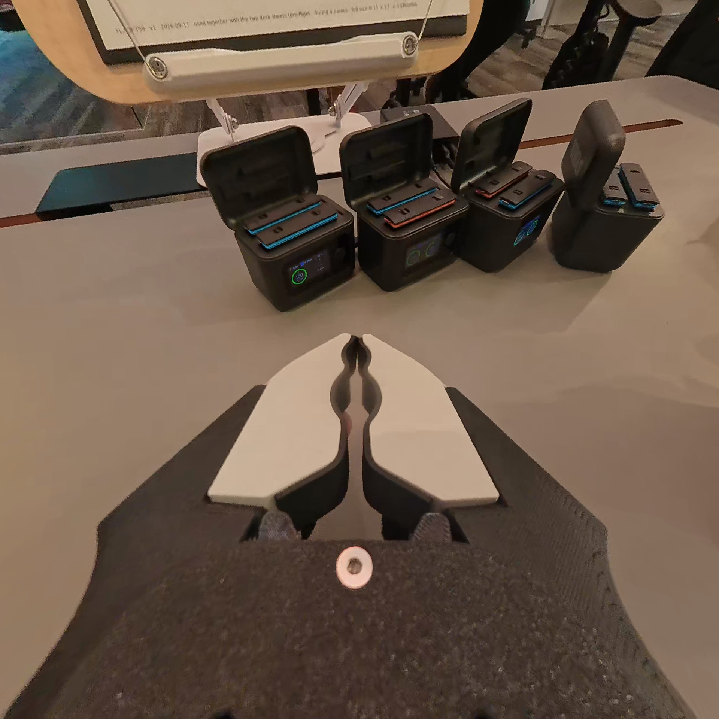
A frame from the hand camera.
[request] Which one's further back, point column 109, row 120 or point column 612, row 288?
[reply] point column 109, row 120
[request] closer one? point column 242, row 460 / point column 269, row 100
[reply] point column 242, row 460
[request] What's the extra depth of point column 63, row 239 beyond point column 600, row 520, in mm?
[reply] 134
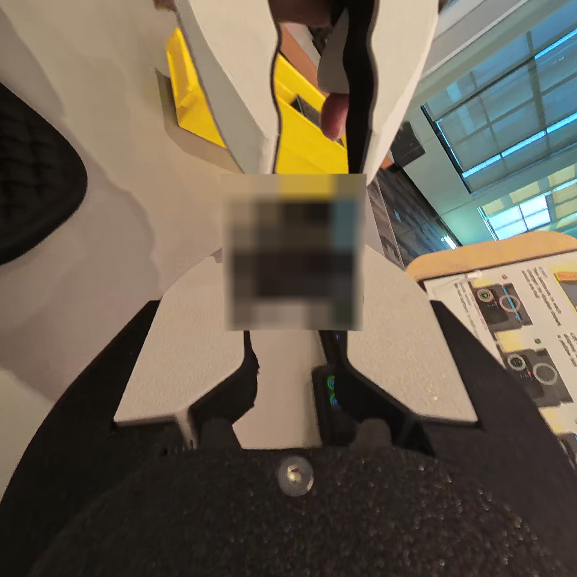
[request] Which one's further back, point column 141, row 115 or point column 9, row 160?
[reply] point column 141, row 115
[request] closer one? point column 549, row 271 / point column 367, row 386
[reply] point column 367, row 386
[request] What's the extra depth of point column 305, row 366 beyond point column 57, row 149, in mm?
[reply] 144
